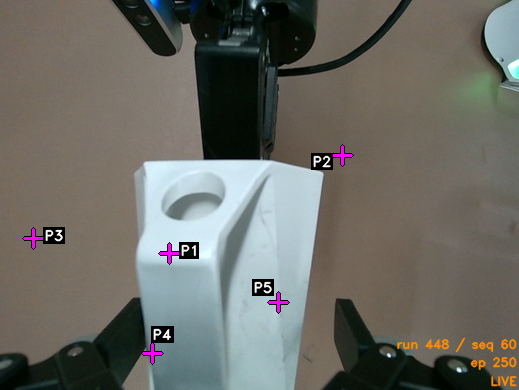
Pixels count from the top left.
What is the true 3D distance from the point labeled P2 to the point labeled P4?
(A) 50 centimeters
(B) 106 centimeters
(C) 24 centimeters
(A)
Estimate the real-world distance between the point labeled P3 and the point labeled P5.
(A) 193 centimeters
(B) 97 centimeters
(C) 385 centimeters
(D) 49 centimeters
(D)
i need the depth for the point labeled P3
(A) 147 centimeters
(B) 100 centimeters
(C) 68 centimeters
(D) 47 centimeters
(D)
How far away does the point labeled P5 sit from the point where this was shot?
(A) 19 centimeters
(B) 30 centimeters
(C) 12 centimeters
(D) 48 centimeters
(C)
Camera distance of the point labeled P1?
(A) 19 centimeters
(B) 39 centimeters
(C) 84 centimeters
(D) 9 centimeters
(D)
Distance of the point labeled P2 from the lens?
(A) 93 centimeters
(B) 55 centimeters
(B)
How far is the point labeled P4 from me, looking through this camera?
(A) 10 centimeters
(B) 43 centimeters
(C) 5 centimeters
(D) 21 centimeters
(A)
